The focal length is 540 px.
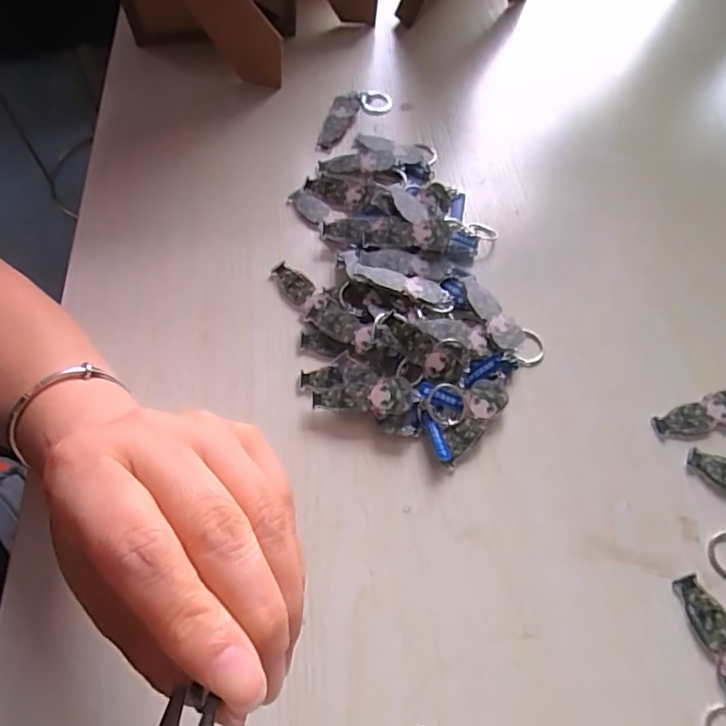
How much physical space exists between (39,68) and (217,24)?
3.170 ft

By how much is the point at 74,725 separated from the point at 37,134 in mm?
1360

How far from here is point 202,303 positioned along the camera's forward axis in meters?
0.37

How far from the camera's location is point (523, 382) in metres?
0.34

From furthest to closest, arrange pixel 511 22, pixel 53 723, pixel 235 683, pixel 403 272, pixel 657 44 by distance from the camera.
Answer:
pixel 657 44, pixel 511 22, pixel 403 272, pixel 53 723, pixel 235 683

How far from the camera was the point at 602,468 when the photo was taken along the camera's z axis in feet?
1.05

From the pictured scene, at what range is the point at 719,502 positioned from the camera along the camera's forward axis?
1.031 ft

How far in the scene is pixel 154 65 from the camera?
1.528 ft

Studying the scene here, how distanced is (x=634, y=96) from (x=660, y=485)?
71.9 cm

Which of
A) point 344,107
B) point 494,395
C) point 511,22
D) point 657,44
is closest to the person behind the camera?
point 494,395

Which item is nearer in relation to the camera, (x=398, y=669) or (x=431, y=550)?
(x=398, y=669)

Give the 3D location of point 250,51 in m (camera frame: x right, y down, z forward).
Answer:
(-0.095, -0.260, 0.442)

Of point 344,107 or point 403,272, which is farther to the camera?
point 344,107

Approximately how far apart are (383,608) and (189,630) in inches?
6.72

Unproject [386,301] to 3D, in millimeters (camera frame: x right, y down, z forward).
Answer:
(14, -40, 347)

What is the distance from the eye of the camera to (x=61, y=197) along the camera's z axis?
4.331 feet

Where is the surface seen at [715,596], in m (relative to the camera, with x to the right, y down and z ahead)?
(0.181, 0.120, 0.288)

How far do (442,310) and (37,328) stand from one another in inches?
9.27

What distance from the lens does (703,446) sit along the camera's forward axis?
1.081ft

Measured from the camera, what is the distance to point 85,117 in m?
1.17

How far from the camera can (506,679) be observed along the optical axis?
262mm

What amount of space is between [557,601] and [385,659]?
0.09m

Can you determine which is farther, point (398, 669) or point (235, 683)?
point (398, 669)
